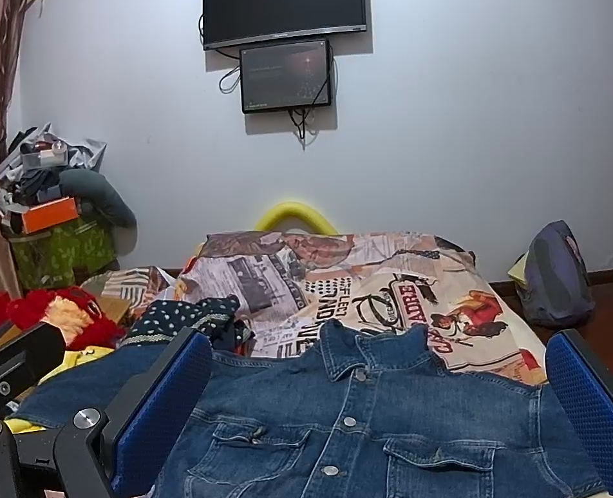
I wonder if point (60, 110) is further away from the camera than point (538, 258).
yes
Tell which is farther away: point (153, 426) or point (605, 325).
point (605, 325)
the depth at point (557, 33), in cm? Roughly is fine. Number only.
132
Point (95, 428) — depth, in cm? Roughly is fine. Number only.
7
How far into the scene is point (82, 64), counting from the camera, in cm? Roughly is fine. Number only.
172
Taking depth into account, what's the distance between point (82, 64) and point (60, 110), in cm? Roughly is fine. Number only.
29
